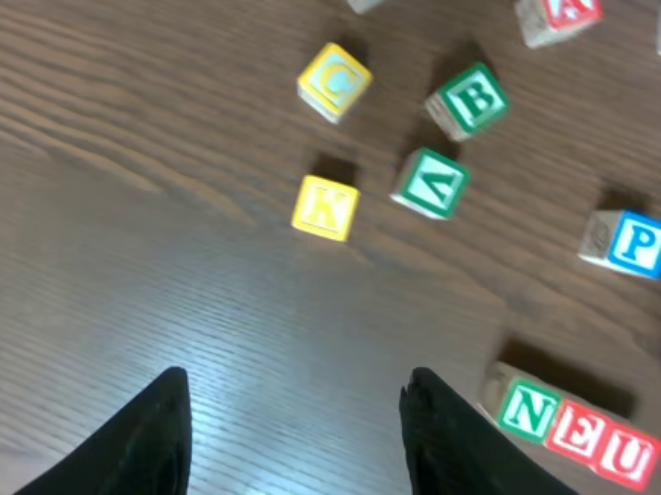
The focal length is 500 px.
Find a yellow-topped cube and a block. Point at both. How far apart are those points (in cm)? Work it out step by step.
Yellow-topped cube: pixel (328, 198), depth ~ 27.3 cm
Block: pixel (335, 78), depth ~ 27.2 cm
Gap across the image ~ 6.6 cm
Depth gap = 27.3 - 27.2 = 0.1 cm
Straight-line distance = sqrt(gap across the image**2 + depth gap**2) = sqrt(6.6**2 + 0.1**2) = 6.6 cm
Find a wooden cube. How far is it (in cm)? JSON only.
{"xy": [558, 8], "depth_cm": 26.8}
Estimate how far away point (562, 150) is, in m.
0.30
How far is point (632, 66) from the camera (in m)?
0.30
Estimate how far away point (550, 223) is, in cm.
30.1
